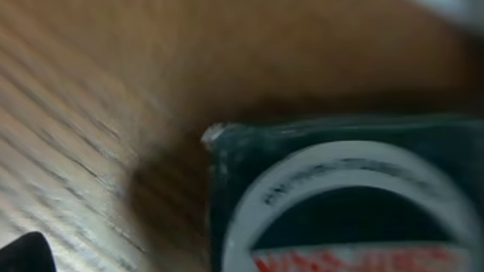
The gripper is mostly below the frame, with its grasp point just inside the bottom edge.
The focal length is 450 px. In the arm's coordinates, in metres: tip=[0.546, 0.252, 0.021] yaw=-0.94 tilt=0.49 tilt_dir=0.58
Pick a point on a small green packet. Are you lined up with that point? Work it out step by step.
Small green packet: at (350, 259)
Going straight down, the gripper lands at: (265, 261)
Gap right in the picture ≈ 0.017 m
Gap up in the picture ≈ 0.003 m
Picture right, in the arm's axes = (cos(yaw), sin(yaw)) = (cos(-0.94), sin(-0.94)) = (0.590, -0.808)
Picture up, in the arm's axes = (-sin(yaw), cos(yaw)) = (0.808, 0.590)
Move = gap right × picture right + gap up × picture up = 0.017 × (0.590, -0.808) + 0.003 × (0.808, 0.590) = (0.012, -0.012) m
Target = tip + move = (0.546, 0.252) + (0.012, -0.012) = (0.558, 0.240) m
Distance to move = √(0.012² + (-0.012)²) = 0.017 m
Lined up (within 0.02 m)? 0.017 < 0.02, so yes
